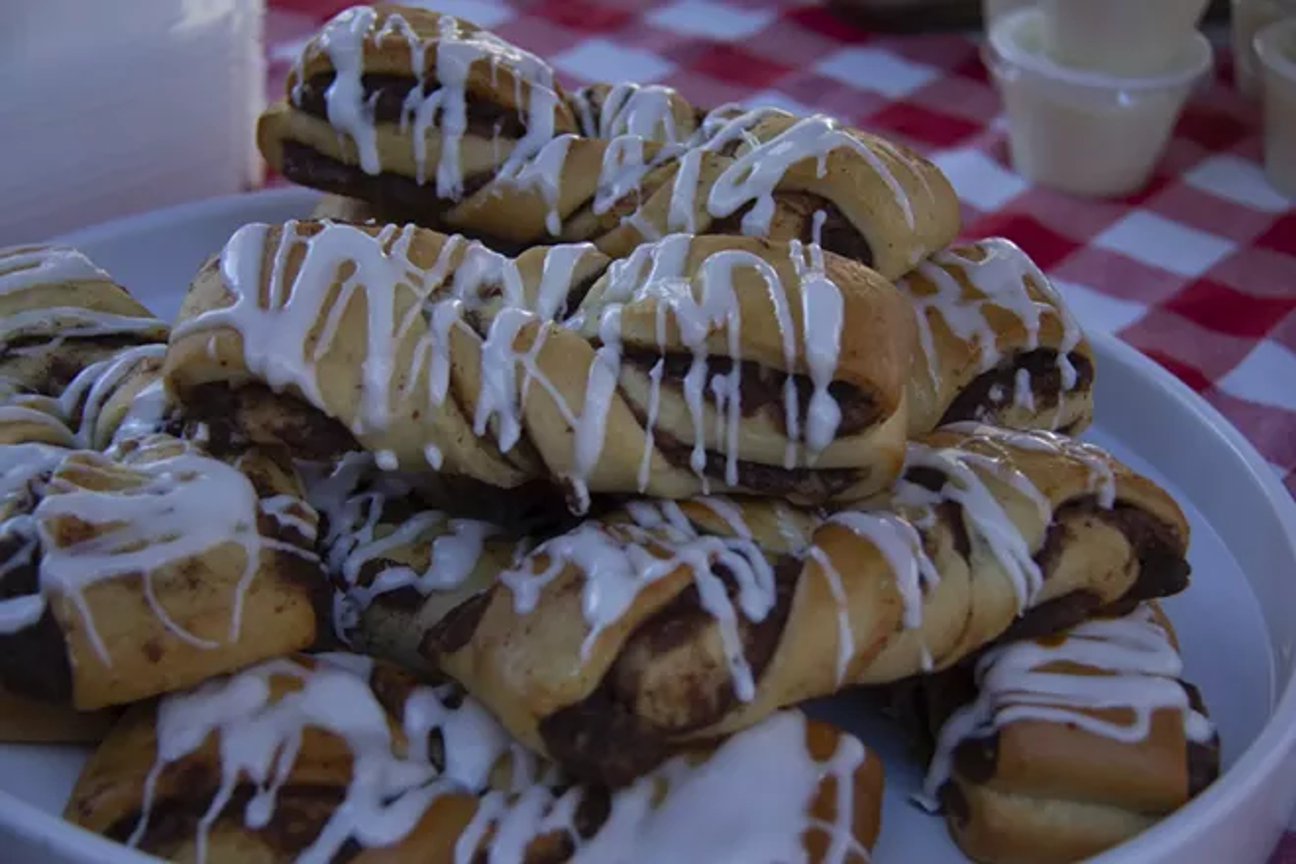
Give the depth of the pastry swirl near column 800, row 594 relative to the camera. The depth is 39.5 centimetres.
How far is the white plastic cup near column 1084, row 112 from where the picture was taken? 66.6 centimetres from the camera.
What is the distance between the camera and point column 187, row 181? Somewhere near 59.6 centimetres.
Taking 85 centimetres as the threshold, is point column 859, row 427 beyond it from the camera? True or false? False.
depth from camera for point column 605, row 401 That's 40.1 centimetres.
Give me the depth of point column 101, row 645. I'd say 38.4 centimetres.
